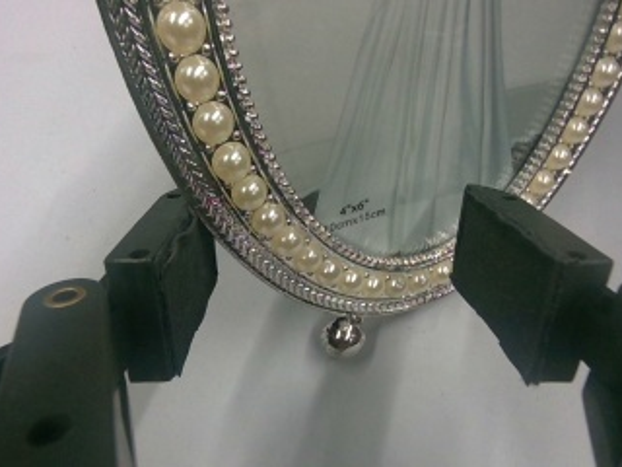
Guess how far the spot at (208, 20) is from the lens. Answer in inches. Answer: About 2.8in
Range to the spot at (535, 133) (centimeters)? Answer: About 12.6cm
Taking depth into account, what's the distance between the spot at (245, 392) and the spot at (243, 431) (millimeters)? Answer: About 10mm
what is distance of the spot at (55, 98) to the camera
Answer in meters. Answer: About 0.179m
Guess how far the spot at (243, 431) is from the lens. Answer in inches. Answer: About 4.5in
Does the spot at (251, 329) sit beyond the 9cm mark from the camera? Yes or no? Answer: Yes
